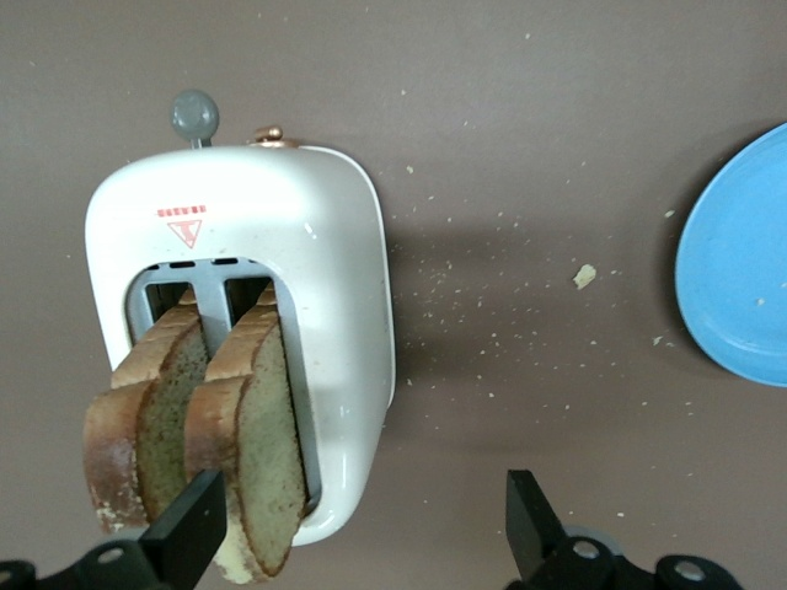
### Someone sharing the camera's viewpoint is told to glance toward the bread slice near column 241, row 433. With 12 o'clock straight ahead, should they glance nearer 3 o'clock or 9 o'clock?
9 o'clock

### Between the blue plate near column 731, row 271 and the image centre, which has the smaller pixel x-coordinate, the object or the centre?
the centre

